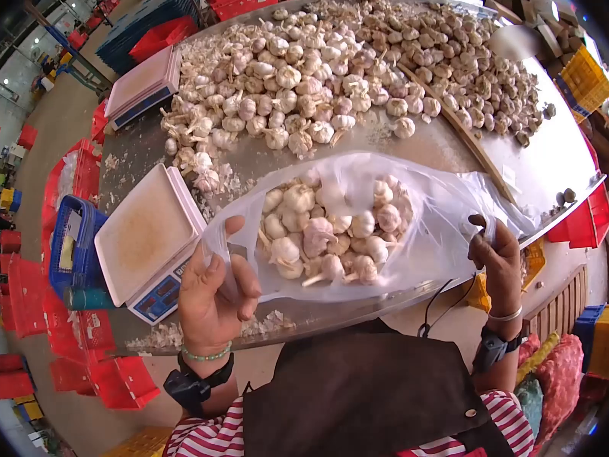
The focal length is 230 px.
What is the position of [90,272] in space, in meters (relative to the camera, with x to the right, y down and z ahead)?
(-0.651, 0.135, 0.477)

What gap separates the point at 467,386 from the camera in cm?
16.9

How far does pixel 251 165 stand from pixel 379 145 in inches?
13.40

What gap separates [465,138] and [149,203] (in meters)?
0.875

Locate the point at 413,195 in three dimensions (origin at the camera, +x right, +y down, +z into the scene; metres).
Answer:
(0.216, -0.064, 0.422)

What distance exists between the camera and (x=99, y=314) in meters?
0.783

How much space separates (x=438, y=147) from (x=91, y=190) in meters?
1.698

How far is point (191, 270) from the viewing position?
20.3 cm

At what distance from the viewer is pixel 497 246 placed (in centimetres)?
23.2

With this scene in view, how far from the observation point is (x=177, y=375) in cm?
18.9

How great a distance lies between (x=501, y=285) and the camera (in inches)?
8.48

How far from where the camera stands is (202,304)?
183mm

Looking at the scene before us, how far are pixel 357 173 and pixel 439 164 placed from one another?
364 millimetres

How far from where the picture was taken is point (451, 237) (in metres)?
0.343

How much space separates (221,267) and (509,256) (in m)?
0.343

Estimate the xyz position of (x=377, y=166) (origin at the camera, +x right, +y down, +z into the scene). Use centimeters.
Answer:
(10.6, -9.1, 32.1)

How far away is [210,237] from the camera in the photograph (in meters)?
0.213
